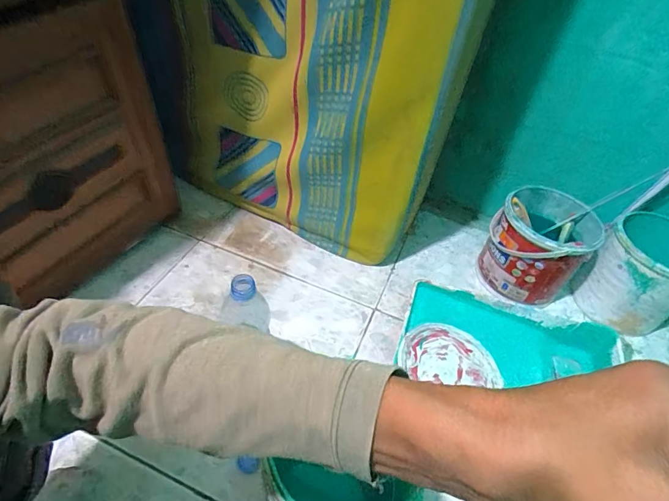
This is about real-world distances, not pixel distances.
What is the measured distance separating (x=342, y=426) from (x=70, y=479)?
0.54m

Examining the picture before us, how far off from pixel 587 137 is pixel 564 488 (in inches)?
34.26

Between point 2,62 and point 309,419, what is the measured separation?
0.54 m

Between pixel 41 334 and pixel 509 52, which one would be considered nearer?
pixel 41 334

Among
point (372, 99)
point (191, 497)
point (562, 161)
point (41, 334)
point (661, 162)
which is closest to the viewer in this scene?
point (41, 334)

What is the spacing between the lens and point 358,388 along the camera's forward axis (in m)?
0.18

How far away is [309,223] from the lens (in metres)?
0.88

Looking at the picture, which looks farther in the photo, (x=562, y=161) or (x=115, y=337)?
(x=562, y=161)

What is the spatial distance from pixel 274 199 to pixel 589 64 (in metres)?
0.66

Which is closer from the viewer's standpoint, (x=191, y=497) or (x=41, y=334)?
(x=41, y=334)

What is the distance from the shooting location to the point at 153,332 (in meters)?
0.22

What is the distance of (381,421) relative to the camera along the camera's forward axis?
173mm

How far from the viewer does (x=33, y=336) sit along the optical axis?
218 mm

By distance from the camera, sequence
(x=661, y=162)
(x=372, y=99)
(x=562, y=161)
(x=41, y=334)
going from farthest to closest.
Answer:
(x=562, y=161), (x=661, y=162), (x=372, y=99), (x=41, y=334)

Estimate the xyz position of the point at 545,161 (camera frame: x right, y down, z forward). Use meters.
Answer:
(0.462, -0.195, 0.890)

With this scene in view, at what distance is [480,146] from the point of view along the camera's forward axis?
3.012ft

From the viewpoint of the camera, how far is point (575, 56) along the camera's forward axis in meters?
0.76

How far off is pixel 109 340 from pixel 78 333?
0.063 ft

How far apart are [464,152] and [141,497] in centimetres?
87.5

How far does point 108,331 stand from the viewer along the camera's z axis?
225 millimetres

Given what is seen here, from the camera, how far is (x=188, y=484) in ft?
1.84

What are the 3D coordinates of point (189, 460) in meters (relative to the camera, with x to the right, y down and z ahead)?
(-0.205, 0.298, 0.575)

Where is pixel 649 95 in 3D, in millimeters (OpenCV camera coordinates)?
(576, -284, 742)
